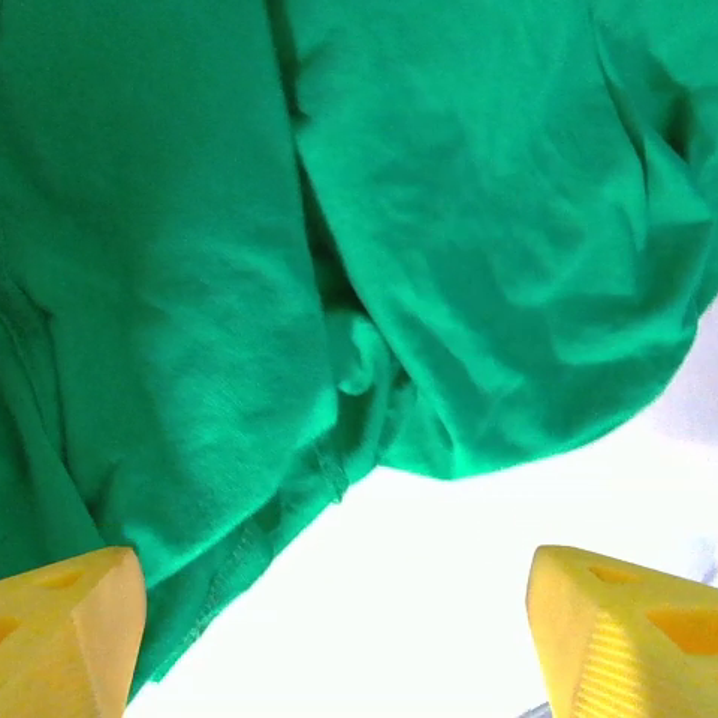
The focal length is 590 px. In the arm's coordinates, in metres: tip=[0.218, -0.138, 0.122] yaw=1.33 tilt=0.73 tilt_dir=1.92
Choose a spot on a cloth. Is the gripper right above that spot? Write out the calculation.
Cloth: pixel (193, 262)
Where the gripper would land: (173, 484)
Offset right in the image ≈ 0.009 m
Offset up in the image ≈ 0.057 m
Image right, in the arm's axes = (cos(yaw), sin(yaw)) = (cos(1.33), sin(1.33)) = (0.238, 0.971)
Image up, in the arm's axes = (-sin(yaw), cos(yaw)) = (-0.971, 0.238)
Move = offset right × image right + offset up × image up = 0.009 × (0.238, 0.971) + 0.057 × (-0.971, 0.238) = (-0.053, 0.022) m
Target = tip + move = (0.218, -0.138) + (-0.053, 0.022) = (0.165, -0.116) m
Distance to move = √((-0.053)² + 0.022²) = 0.057 m
Lined up (within 0.02 m)? 0.057 ≥ 0.02, so no
